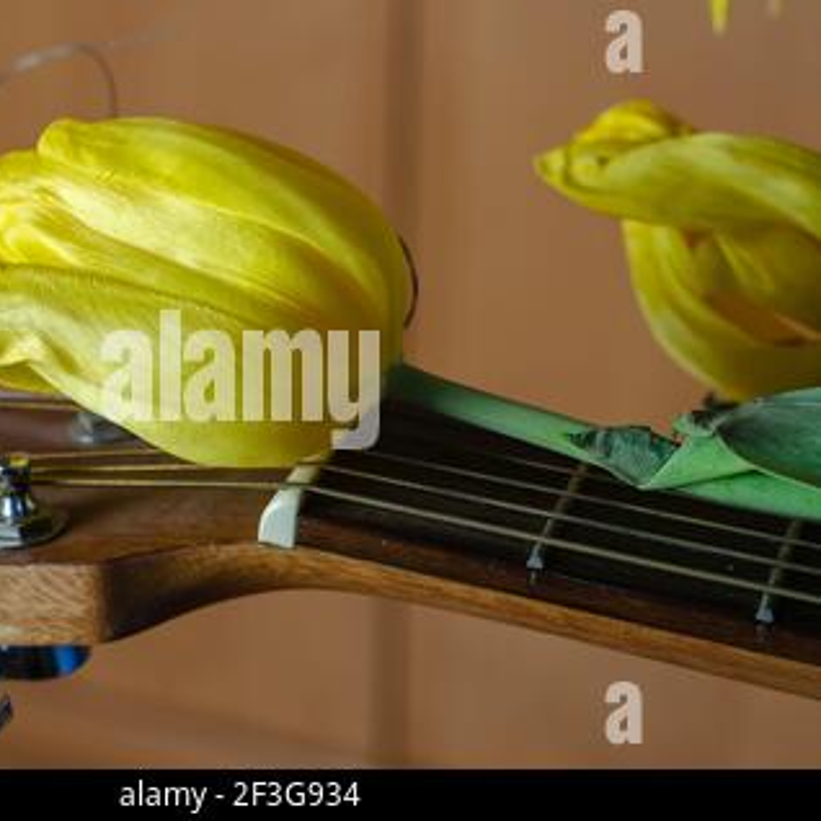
The distance from the camera to the green stem at (489, 411) is 38.8 centimeters.
The straight-line distance between the green stem at (489, 411) and the string post at (16, 509) is 8.0 centimeters.
